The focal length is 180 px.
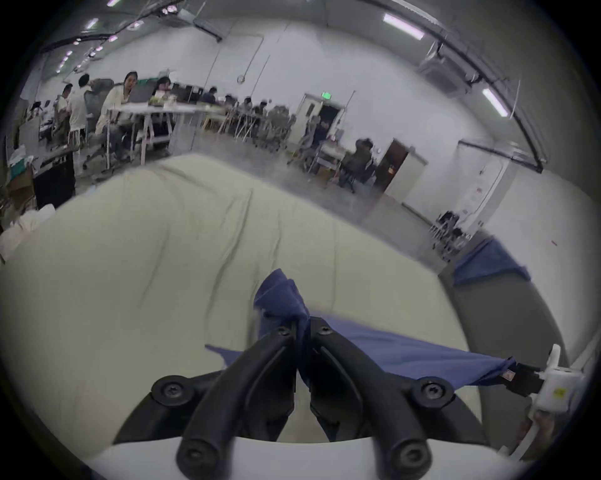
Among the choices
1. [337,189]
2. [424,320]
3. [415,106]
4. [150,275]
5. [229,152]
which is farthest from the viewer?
[415,106]

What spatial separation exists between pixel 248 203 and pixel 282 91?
22.459 feet

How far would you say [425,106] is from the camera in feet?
13.691

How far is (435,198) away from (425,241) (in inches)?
135.86

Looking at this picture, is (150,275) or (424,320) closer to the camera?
(150,275)

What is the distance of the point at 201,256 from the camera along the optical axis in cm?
44.4

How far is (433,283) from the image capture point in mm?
948

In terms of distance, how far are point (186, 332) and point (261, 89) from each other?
769.6 centimetres

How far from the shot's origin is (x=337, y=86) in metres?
4.632

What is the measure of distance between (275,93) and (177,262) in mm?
7288

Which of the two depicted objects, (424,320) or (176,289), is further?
(424,320)

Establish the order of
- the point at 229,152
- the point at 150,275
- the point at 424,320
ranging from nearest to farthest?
the point at 150,275, the point at 424,320, the point at 229,152

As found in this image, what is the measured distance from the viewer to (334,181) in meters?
3.930

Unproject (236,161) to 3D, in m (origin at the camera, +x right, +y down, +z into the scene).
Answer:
(-1.054, -1.309, 2.644)

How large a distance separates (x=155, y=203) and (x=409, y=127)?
7391mm

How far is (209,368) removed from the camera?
251 millimetres

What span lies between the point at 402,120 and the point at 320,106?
3022mm

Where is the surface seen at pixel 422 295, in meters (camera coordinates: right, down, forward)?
(0.642, 0.290, 0.775)

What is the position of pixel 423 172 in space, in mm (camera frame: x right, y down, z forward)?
(4779, -2655, 5545)

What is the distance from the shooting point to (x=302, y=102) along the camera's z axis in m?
5.170

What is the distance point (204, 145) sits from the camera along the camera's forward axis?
9.080 feet

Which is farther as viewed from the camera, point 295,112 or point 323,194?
point 295,112

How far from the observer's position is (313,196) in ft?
8.907
